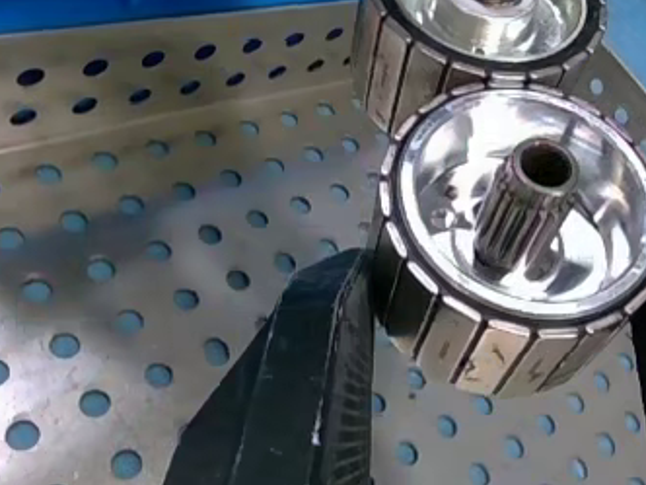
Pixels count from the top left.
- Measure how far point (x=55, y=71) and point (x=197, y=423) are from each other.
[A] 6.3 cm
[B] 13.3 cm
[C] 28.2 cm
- [B]
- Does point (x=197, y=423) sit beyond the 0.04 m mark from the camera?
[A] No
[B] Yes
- [B]
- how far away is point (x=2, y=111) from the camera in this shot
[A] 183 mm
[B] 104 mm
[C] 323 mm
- [A]
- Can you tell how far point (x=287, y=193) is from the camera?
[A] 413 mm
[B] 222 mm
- [B]
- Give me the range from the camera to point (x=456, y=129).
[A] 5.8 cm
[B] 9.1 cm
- [B]
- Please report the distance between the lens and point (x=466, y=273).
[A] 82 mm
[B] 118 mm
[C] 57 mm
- [A]
